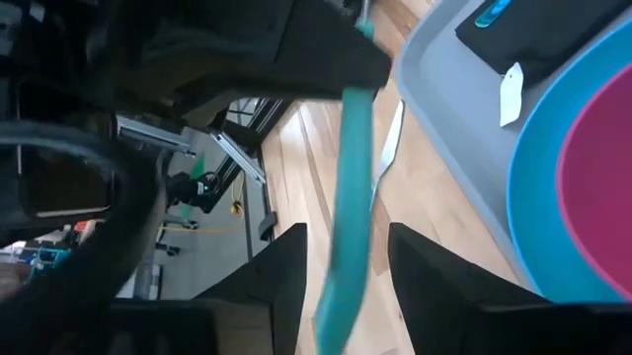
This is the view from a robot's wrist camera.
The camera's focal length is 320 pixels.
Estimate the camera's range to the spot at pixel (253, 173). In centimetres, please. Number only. 65.5
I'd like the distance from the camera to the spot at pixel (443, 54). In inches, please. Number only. 14.6
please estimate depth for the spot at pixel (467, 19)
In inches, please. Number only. 13.7
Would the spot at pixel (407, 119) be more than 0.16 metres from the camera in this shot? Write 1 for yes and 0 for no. 1
